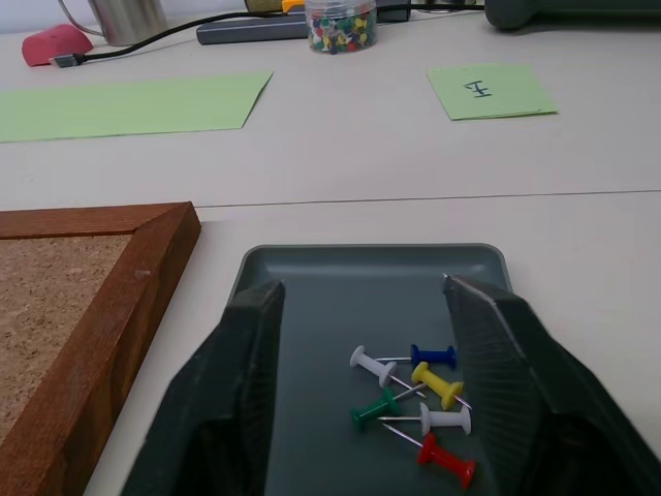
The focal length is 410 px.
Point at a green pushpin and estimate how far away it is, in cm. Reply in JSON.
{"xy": [386, 405], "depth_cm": 12.1}
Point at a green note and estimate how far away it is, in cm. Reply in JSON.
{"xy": [488, 90], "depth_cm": 27.9}
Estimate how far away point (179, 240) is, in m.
0.167
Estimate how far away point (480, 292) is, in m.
0.081
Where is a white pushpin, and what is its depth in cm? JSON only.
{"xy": [382, 371], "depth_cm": 12.9}
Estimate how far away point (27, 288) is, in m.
0.156
